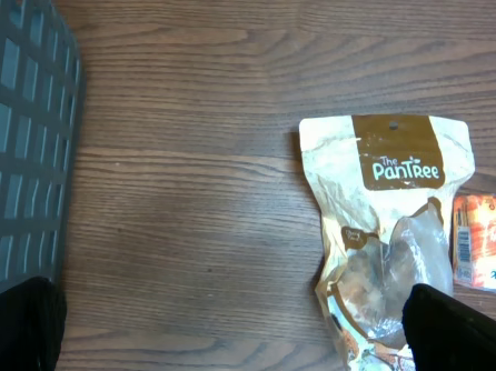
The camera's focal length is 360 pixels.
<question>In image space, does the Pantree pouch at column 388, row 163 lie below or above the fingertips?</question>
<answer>above</answer>
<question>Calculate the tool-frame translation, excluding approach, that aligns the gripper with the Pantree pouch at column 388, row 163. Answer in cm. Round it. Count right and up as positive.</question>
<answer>12, -5</answer>
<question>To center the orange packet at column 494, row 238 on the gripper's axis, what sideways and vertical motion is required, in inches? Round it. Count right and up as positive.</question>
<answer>8, -4</answer>
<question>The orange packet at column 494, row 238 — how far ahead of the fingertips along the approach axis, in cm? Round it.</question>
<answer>17</answer>
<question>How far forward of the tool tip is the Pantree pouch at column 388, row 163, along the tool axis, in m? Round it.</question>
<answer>0.19</answer>
